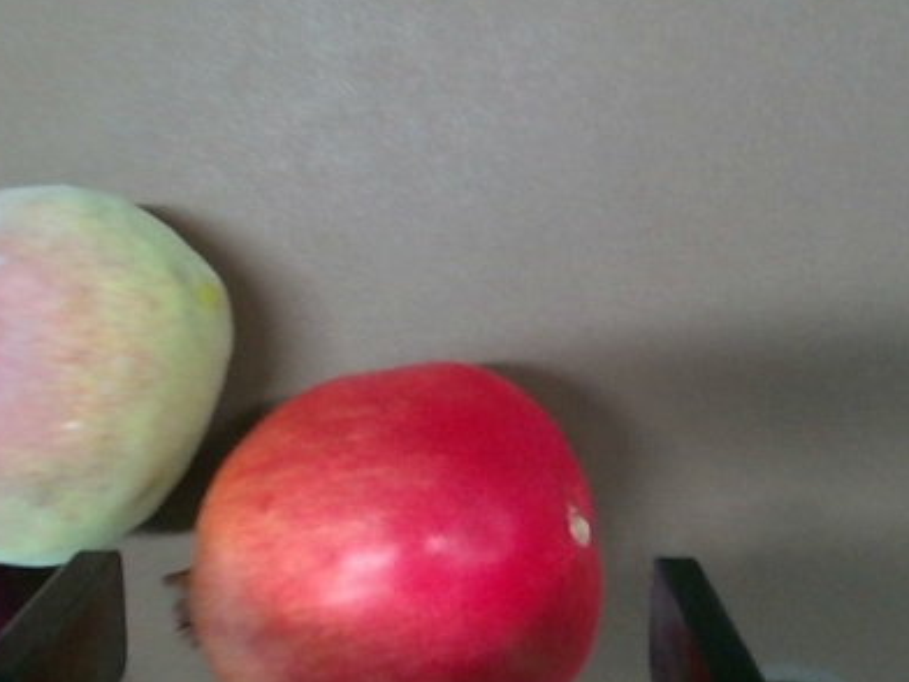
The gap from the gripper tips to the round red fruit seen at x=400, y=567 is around 2.2 cm.
